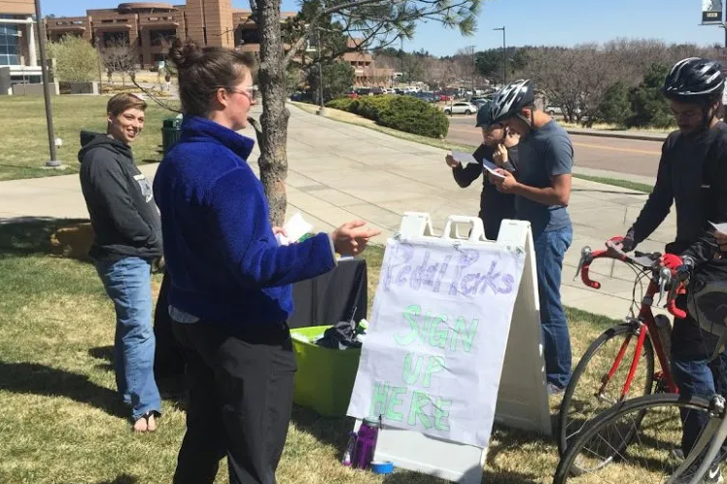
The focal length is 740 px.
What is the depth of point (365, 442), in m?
3.598
